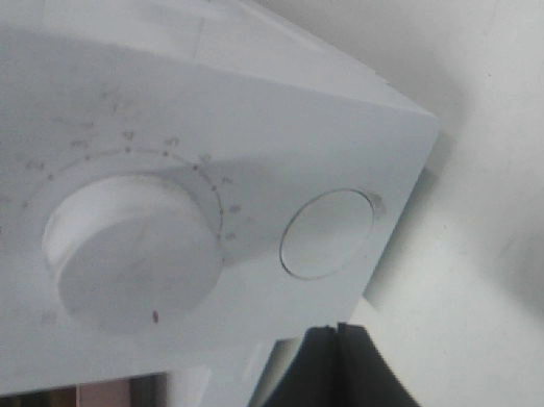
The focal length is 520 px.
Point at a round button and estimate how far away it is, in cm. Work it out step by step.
Position in the image: (326, 233)
Edges: (288, 272), (365, 196)
Span in pixels = √((365 - 288)² + (272 - 196)²) = 108 px
Physical span ≈ 3.4 cm
Distance from the camera = focal length · physical span / span in pixels = 520 · 3.4 / 108 = 16.4 cm
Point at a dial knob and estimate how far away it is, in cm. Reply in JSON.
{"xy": [137, 251], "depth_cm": 11.1}
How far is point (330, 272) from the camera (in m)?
0.17
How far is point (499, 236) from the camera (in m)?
0.17
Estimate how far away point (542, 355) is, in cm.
15.4
